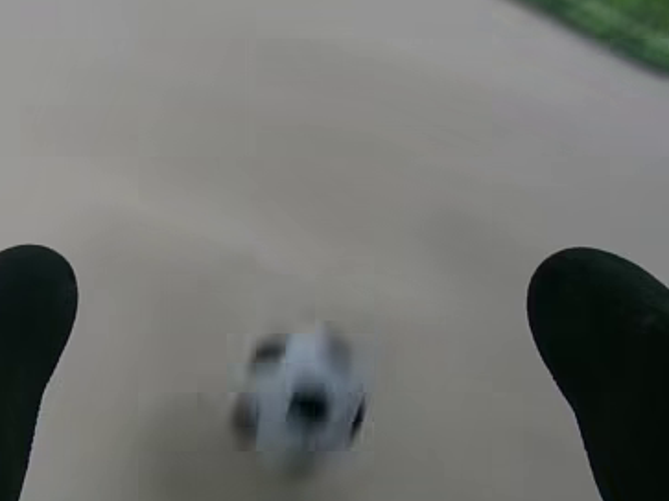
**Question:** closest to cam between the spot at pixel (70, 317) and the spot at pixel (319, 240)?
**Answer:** the spot at pixel (70, 317)

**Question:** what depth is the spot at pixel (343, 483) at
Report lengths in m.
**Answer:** 0.115 m

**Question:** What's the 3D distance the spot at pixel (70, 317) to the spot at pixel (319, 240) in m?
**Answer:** 0.063 m

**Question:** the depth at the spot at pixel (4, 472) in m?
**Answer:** 0.074 m

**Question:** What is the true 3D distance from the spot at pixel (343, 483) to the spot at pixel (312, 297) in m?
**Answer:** 0.036 m

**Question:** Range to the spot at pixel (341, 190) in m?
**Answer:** 0.162 m

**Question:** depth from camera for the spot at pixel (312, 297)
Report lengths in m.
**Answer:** 0.137 m

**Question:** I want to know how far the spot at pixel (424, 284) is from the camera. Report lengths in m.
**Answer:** 0.144 m

